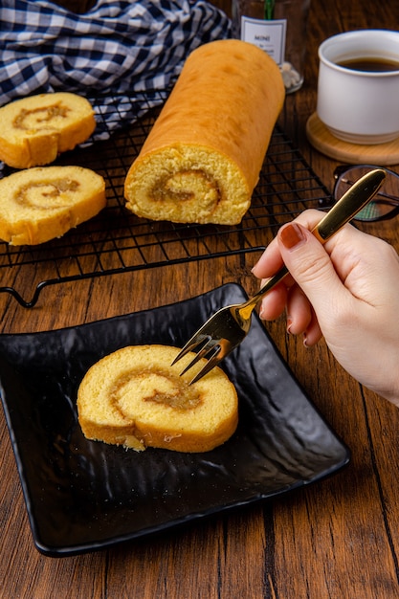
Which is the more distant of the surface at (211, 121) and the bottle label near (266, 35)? the bottle label near (266, 35)
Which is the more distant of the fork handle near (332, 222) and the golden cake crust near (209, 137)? the golden cake crust
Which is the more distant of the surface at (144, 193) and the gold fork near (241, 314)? the surface at (144, 193)
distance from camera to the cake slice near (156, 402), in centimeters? 58 centimeters
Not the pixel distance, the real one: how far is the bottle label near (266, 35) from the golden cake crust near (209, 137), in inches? 8 inches
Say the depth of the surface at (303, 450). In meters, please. 0.56 meters
